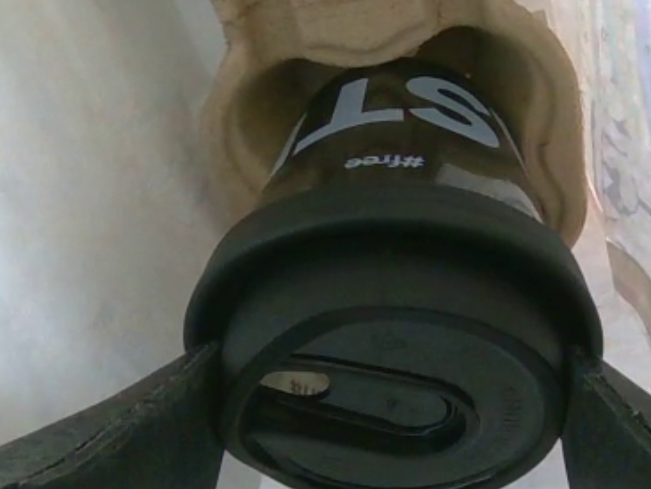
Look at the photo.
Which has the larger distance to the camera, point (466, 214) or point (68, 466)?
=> point (466, 214)
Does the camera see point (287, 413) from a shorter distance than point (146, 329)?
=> yes
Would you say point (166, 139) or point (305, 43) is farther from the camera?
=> point (166, 139)
